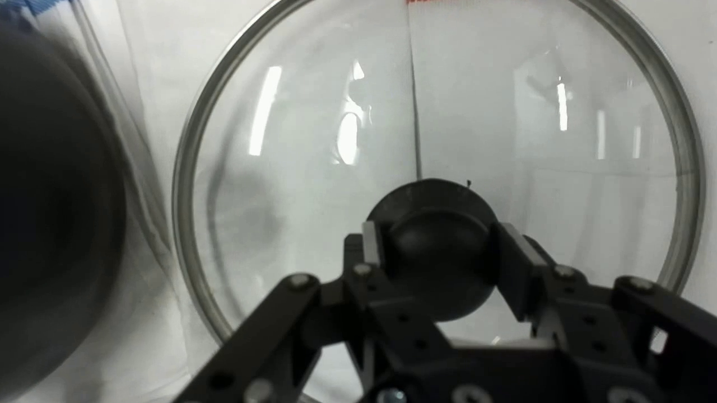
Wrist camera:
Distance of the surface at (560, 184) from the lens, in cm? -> Approx. 21.4 centimetres
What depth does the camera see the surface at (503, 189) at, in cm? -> Approx. 21.8 centimetres
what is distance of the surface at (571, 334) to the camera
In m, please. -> Approx. 0.093 metres
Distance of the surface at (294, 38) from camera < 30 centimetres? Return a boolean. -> True
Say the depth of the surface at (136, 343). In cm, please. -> Approx. 26.1 centimetres
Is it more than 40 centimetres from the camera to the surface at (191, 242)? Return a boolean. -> False
